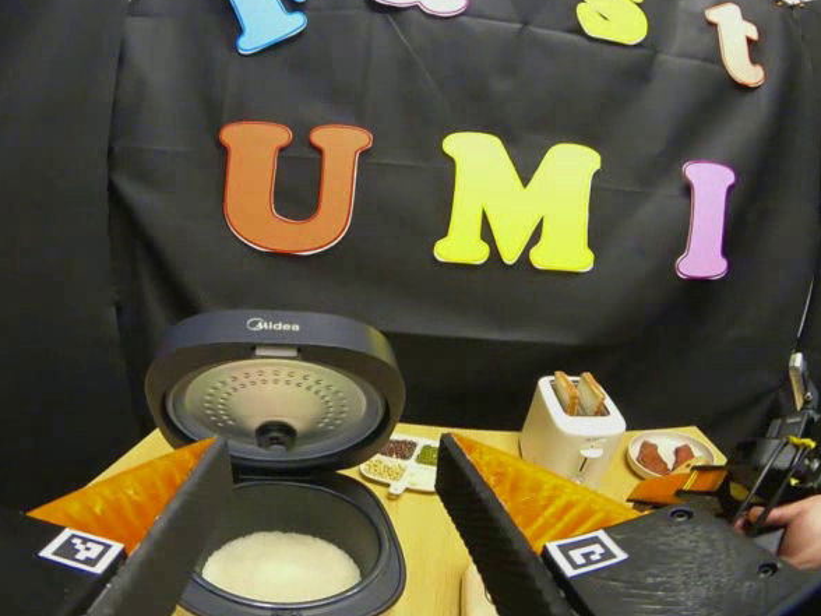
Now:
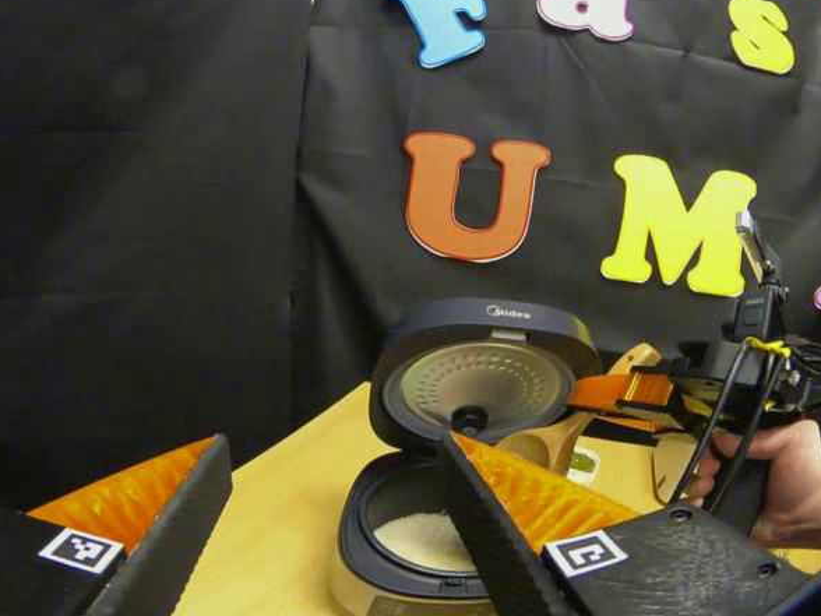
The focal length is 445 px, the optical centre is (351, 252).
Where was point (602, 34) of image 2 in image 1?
[432, 10]
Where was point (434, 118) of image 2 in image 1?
[250, 106]
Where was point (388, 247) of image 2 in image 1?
[208, 246]
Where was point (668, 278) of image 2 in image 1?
[508, 257]
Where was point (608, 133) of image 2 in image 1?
[434, 111]
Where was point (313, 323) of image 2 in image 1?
[143, 331]
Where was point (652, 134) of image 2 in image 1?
[484, 110]
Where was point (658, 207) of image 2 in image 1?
[492, 185]
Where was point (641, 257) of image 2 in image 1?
[477, 238]
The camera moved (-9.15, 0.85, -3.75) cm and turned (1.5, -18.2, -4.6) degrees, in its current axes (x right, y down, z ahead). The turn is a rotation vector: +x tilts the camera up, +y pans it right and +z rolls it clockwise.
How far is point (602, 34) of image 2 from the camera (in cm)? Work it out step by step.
Same point in image 1: (432, 10)
Lens distortion: too large to triangulate
Estimated depth ≈ 78.0 cm
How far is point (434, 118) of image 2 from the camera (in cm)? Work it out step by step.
Same point in image 1: (250, 106)
Lens distortion: too large to triangulate
Estimated depth ≈ 96.8 cm
